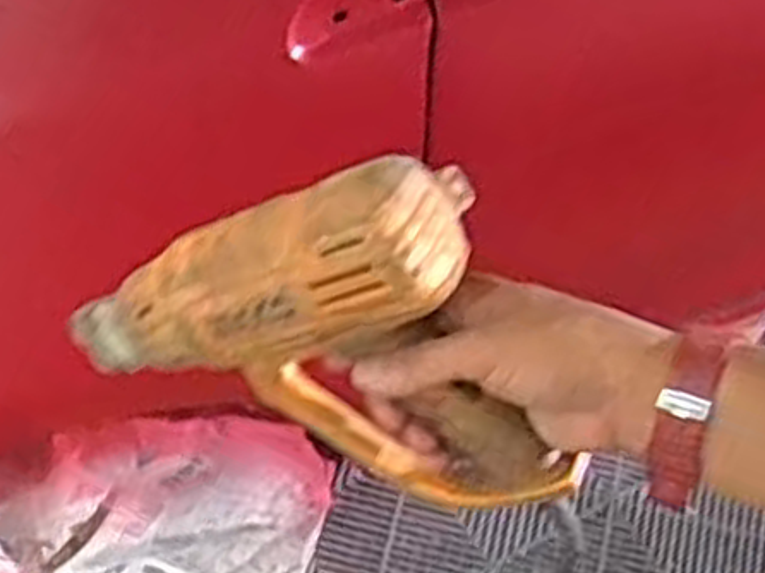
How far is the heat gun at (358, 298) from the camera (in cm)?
63.9
